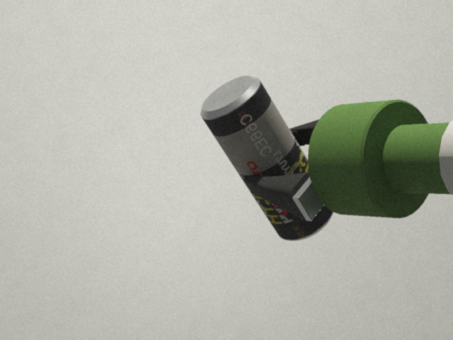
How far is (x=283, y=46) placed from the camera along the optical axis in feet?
6.296

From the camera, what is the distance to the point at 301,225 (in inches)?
24.44

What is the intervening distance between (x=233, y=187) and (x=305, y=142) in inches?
43.30

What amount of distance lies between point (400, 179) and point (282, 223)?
5.78 inches

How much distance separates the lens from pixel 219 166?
174.8 cm

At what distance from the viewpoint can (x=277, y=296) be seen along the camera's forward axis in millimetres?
1602

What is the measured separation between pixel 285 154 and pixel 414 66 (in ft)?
4.550

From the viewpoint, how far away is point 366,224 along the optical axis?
1.688m

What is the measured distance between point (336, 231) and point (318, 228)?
3.505 ft

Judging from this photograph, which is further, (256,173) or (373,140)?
(256,173)

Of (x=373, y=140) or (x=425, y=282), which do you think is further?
(x=425, y=282)

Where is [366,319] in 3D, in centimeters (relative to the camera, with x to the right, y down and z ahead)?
(28.4, 30.3, 158.3)

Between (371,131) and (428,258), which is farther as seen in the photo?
(428,258)

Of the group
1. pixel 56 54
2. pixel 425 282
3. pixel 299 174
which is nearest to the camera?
pixel 299 174

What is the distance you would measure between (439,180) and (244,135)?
16.2 cm

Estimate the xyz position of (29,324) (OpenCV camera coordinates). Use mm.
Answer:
(-394, 308, 1559)

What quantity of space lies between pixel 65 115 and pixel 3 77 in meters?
0.190

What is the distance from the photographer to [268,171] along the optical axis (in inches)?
23.52

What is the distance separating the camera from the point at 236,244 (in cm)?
165.6

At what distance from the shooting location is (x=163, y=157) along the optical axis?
1755 millimetres

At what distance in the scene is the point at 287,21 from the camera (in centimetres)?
195.8

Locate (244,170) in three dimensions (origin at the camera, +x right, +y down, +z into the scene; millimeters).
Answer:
(14, 0, 604)

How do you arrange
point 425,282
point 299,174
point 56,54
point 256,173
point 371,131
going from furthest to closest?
1. point 56,54
2. point 425,282
3. point 256,173
4. point 299,174
5. point 371,131
